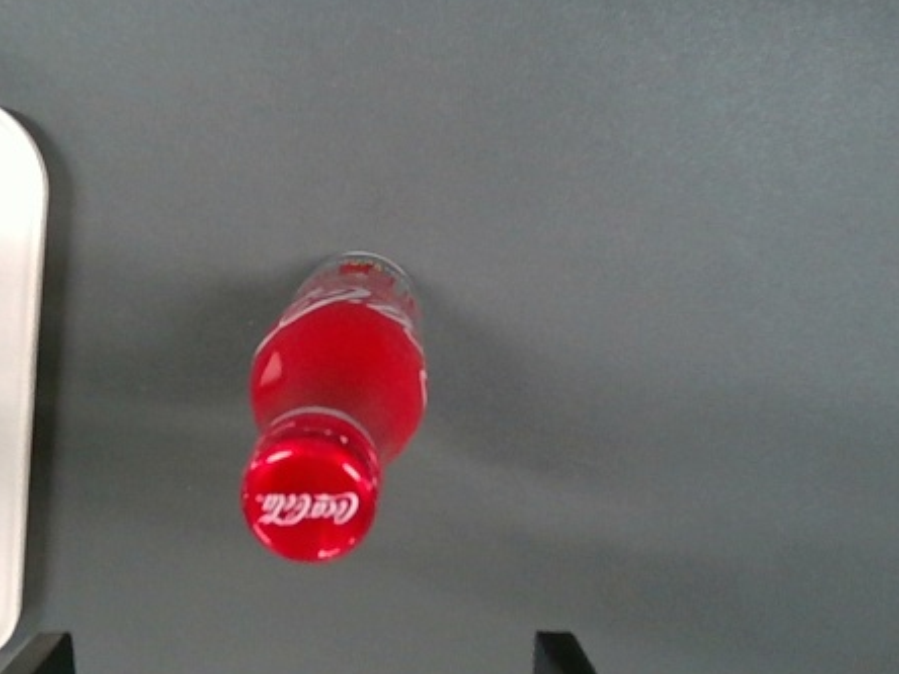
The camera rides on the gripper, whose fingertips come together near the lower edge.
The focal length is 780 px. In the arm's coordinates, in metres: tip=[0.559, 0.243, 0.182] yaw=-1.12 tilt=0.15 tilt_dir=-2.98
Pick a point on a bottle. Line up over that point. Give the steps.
Bottle: at (339, 369)
Where the gripper would land: (344, 380)
Offset right in the picture ≈ 0.006 m
Offset up in the picture ≈ 0.043 m
Picture right, in the arm's axes = (cos(yaw), sin(yaw)) = (cos(-1.12), sin(-1.12)) = (0.436, -0.900)
Picture up, in the arm's axes = (-sin(yaw), cos(yaw)) = (0.900, 0.436)
Move = offset right · picture right + offset up · picture up = 0.006 · (0.436, -0.900) + 0.043 · (0.900, 0.436) = (0.041, 0.013) m
New position = tip + move = (0.559, 0.243) + (0.041, 0.013) = (0.600, 0.256) m
Length of the move = √(0.041² + 0.013²) = 0.043 m
Already lined up (within 0.02 m)? 0.043 ≥ 0.02, so no
